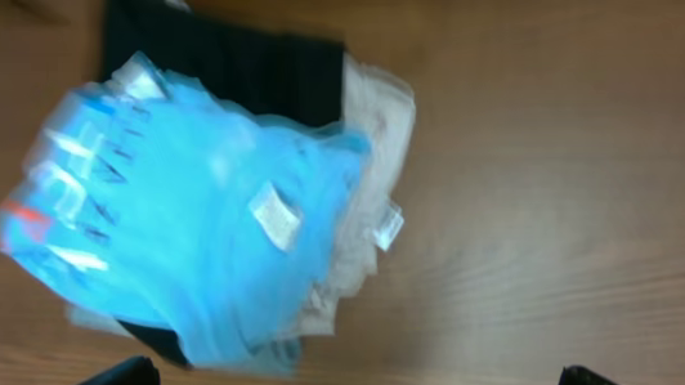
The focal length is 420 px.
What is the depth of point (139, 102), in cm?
28.0
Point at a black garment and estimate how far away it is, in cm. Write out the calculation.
Location: (269, 71)
Edges: (103, 34), (341, 86)
Apparent size = √((341 − 103)² + (86 − 34)²) = 244 px
True size ≈ 18.1 cm
Distance from the camera = focal length × true size / apparent size = 420 × 18.1 / 244 = 31.2 cm
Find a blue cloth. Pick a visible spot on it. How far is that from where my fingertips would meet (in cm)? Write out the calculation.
Where the fingertips would meet: at (356, 380), depth ≈ 9.5 cm
Blue cloth: at (151, 249), depth ≈ 27.7 cm
Ahead = object depth − fingertip depth = 27.7 − 9.5 = 18.2 cm
Right of the fingertips ≈ -13.8 cm
Down from the fingertips ≈ -2.3 cm
Straight-line distance = √(ahead² + right² + down²) = √(18.2² + (-13.8)² + (-2.3)²) = 23.0 cm
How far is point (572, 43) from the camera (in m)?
0.416
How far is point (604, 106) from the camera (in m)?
0.402
